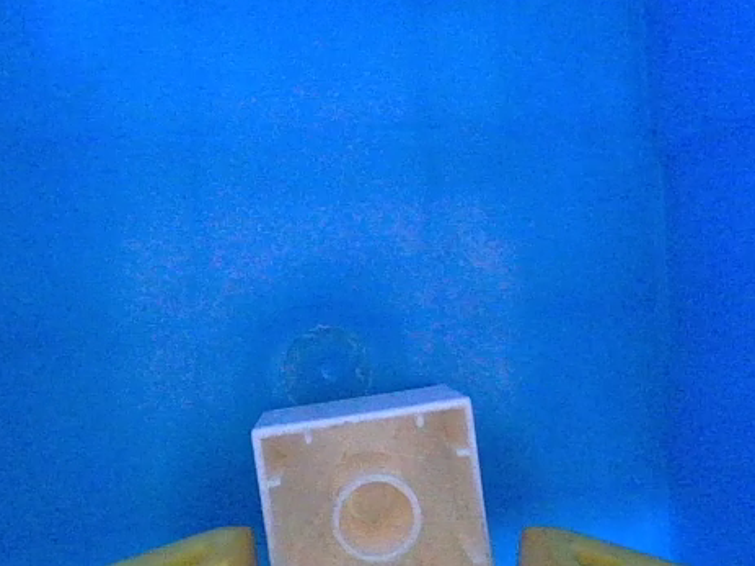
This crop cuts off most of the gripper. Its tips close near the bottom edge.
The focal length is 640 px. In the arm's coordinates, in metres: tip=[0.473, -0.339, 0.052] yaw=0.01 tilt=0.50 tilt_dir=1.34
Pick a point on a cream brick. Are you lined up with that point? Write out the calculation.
Cream brick: pixel (374, 537)
Where the gripper would land: (387, 562)
Gap right in the image ≈ -0.003 m
Gap up in the image ≈ 0.004 m
Image right, in the arm's axes = (cos(yaw), sin(yaw)) = (cos(0.01), sin(0.01)) = (1.000, 0.010)
Image up, in the arm's axes = (-sin(yaw), cos(yaw)) = (-0.010, 1.000)
Move = gap right * image right + gap up * image up = -0.003 * (1.000, 0.010) + 0.004 * (-0.010, 1.000) = (-0.003, 0.004) m
New position = tip + move = (0.473, -0.339) + (-0.003, 0.004) = (0.470, -0.335) m
Distance to move = sqrt((-0.003)^2 + 0.004^2) = 0.005 m
Lined up (within 0.02 m)? 0.005 < 0.02, so yes
